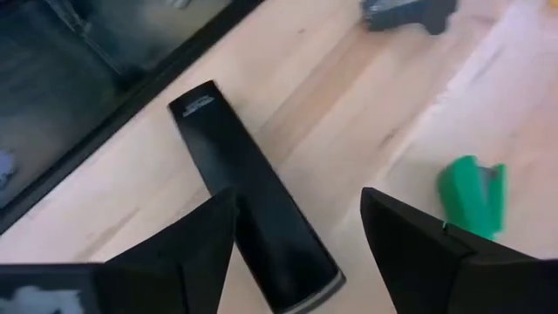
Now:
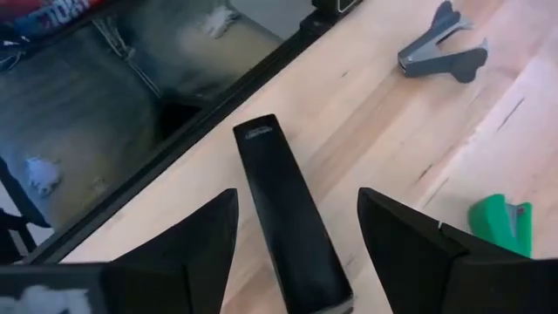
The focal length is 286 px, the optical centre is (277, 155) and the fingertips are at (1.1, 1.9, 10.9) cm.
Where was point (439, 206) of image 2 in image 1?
[406, 171]
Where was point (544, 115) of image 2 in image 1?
[523, 67]
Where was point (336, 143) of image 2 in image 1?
[292, 109]
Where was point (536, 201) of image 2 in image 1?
[511, 161]
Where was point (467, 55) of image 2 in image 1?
[438, 1]
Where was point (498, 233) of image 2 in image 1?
[467, 199]
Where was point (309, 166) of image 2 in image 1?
[260, 135]
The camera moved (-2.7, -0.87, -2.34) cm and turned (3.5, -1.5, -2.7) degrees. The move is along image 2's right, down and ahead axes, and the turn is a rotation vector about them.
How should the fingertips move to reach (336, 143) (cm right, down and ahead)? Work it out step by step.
Same point in image 1: (292, 109)
Lens distortion: small
Corrected for the turn = (292, 109) rotated by (-3.5, 1.5, 2.7) degrees = (301, 128)
Parallax in x = 301 - 336 = -35 px
Pixels from centre = 301 - 277 = 24 px
Depth = (focal length * move right - pixels from centre * move ahead) / parallax = (286 * (-2.7) - 24 * (-2.34)) / (-35) = (-772.2 - (-56.16)) / (-35) = -716.04 / (-35) = 20.5 cm
Right of the camera = (x - centre x) * depth / focal length = (336 - 277) * 20.5 / 286 = 4.2 cm
Down from the camera = (y - centre y) * depth / focal length = (143 - 155) * 20.5 / 286 = -0.9 cm
Offset = (right, down, depth) - fingertips = (4.2, -0.9, 20.5) - (1.1, 1.9, 10.9) = (3.1, -2.8, 9.6) cm
Between the fingers? no
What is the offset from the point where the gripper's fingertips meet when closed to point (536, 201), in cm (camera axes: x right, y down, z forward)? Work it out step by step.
Same point in image 1: (511, 161)
Lens distortion: small
Corrected for the turn = (511, 161) rotated by (-3.5, 1.5, 2.7) degrees = (524, 190)
Parallax in x = 524 - 536 = -12 px
Pixels from centre = 524 - 277 = 247 px
Depth = (focal length * move right - pixels from centre * move ahead) / parallax = (286 * (-2.7) - 247 * (-2.34)) / (-12) = (-772.2 - (-577.98)) / (-12) = -194.22 / (-12) = 16.2 cm
Right of the camera: about 14.9 cm
Down from the camera: about 2.6 cm
Offset = (right, down, depth) - fingertips = (14.9, 2.6, 16.2) - (1.1, 1.9, 10.9) = (13.8, 0.7, 5.3) cm
Between the fingers? no
